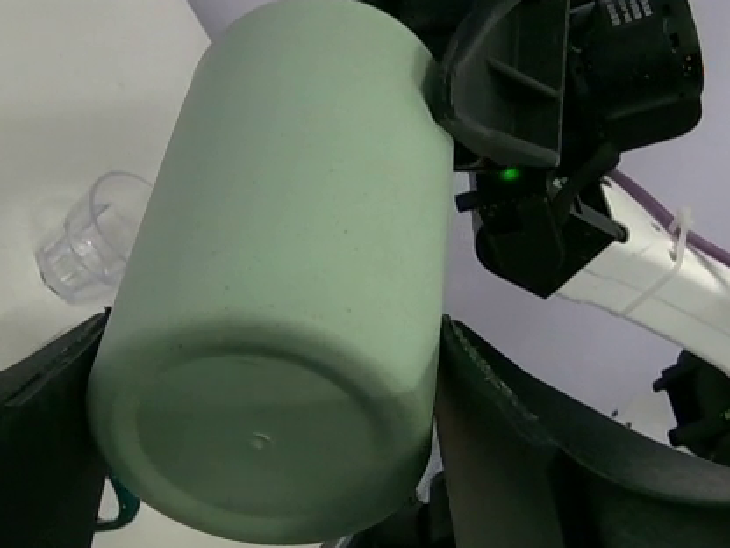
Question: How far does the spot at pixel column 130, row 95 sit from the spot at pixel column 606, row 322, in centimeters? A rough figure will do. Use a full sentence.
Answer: As the crow flies, the spot at pixel column 606, row 322 to the spot at pixel column 130, row 95 is 61 cm.

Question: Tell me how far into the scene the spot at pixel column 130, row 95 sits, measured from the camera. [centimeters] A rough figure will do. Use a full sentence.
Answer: The range from the camera to the spot at pixel column 130, row 95 is 70 cm.

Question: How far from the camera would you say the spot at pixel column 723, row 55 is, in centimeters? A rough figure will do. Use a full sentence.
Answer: The camera sees the spot at pixel column 723, row 55 at a depth of 72 cm.

